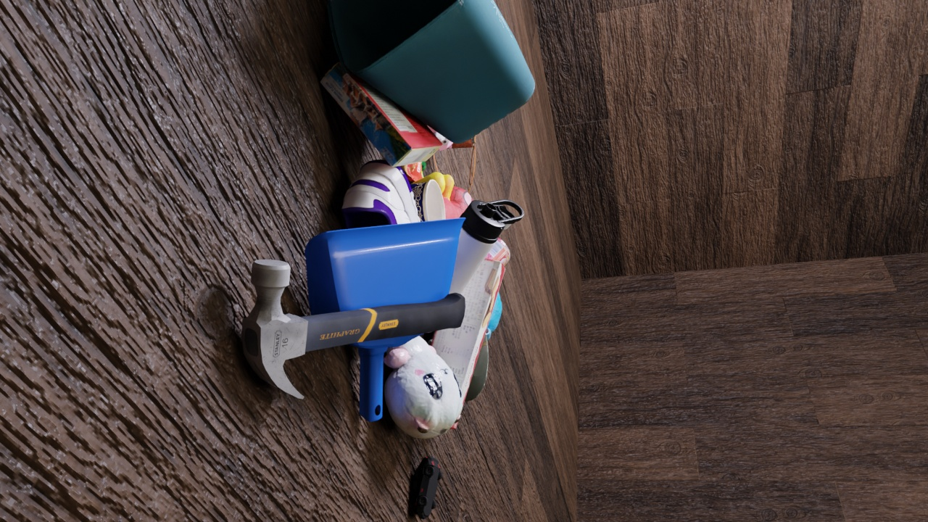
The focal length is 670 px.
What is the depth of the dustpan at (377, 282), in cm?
82.2
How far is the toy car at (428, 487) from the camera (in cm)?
102.2
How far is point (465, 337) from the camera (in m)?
1.036
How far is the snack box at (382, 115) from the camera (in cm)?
89.1
